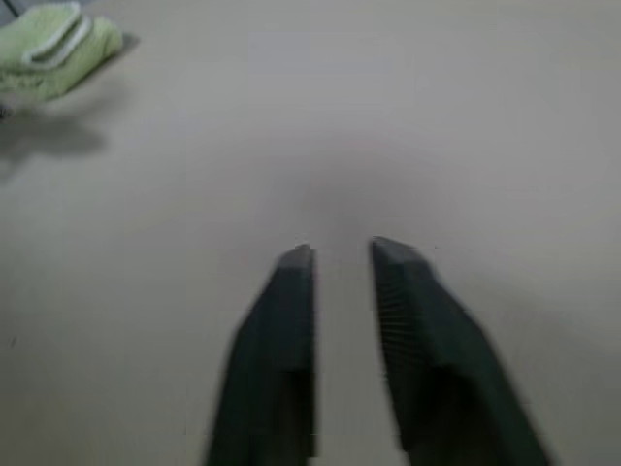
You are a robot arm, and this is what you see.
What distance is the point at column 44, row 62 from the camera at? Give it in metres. 0.398 m
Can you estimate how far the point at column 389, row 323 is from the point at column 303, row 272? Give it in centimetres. 2.1 cm
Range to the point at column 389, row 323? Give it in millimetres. 80 mm
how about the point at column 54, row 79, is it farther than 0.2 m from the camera Yes
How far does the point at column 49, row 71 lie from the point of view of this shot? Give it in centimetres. 40.2 cm
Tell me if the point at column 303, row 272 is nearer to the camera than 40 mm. No
